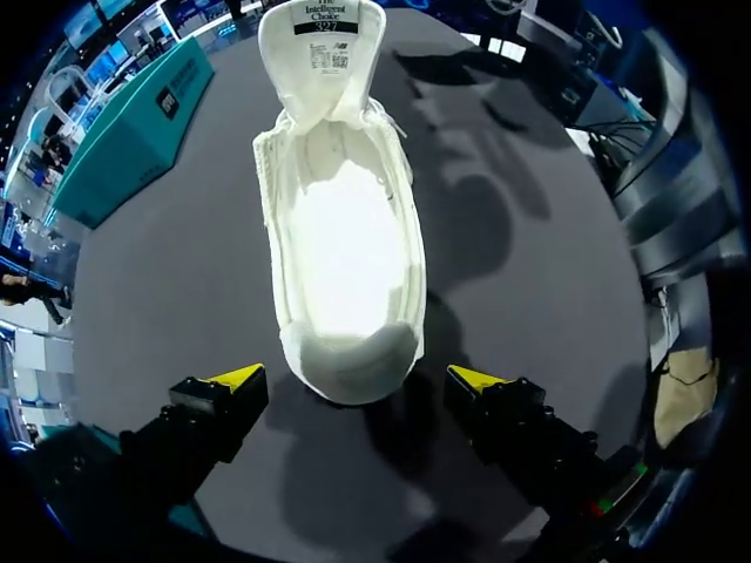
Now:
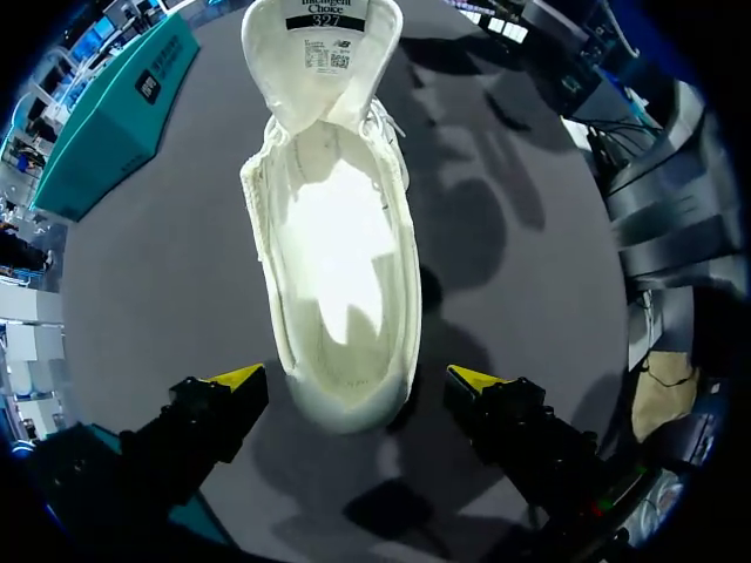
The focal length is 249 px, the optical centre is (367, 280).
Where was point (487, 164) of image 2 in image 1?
[488, 162]
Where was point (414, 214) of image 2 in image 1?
[418, 210]
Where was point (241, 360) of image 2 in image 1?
[242, 361]
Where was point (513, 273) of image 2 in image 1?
[522, 264]
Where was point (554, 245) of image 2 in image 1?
[562, 236]
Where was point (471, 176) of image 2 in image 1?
[473, 173]
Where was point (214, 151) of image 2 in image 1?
[228, 162]
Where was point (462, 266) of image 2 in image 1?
[469, 258]
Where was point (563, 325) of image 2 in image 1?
[580, 316]
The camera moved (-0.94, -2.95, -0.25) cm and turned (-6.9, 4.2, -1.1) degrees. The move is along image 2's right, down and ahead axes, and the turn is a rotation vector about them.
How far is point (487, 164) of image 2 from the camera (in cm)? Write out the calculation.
In image 1: (488, 162)
Lens distortion: too large to triangulate
Depth by eye: about 21.7 cm
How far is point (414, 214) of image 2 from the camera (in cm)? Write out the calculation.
In image 1: (418, 210)
Lens distortion: small
With the camera's turn undone = (418, 210) rotated by (6.9, -4.2, 1.1) degrees = (403, 178)
Parallax in y = 178 - 214 = -36 px
Pixels from centre = 178 - 280 = -102 px
Depth = (focal length * move down - pixels from centre * move ahead) / parallax = (249 * (-2.95) - (-102) * (-0.25)) / (-36) = (-734.55 - 25.5) / (-36) = -760.05 / (-36) = 21.1 cm
